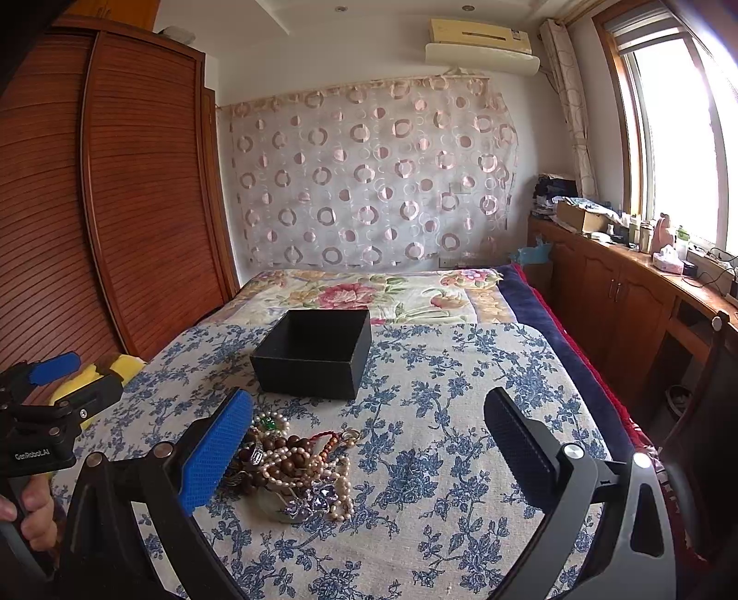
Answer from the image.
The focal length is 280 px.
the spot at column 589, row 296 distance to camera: 48.6 inches
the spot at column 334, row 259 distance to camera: 89.3 inches
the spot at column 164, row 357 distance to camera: 16.9 inches
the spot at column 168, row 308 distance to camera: 38.8 inches
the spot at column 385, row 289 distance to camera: 53.5 inches
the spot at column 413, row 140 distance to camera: 70.8 inches
